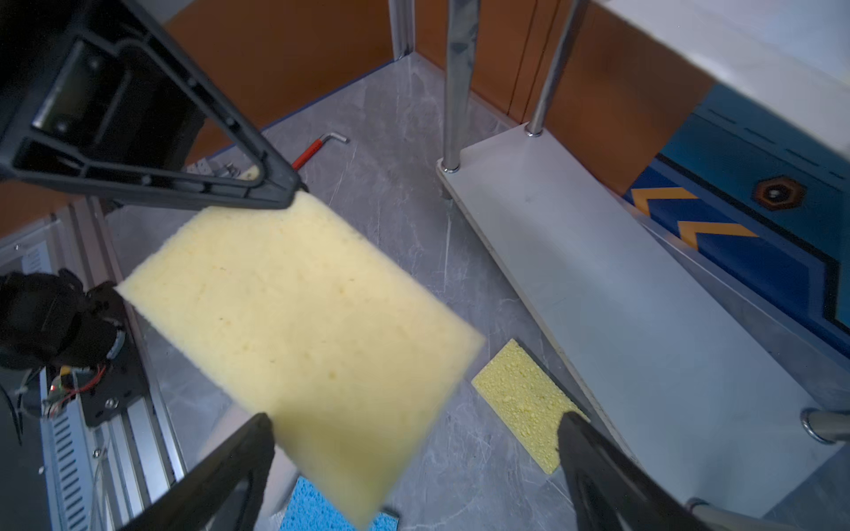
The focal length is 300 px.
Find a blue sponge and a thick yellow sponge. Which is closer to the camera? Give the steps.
Blue sponge: at (311, 513), depth: about 32.2 cm
Thick yellow sponge: at (511, 382), depth: about 37.7 cm
Depths: 32.2 < 37.7
Closer to the camera: blue sponge
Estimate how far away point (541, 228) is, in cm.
42.4
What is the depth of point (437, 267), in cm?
47.2
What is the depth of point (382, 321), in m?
0.119
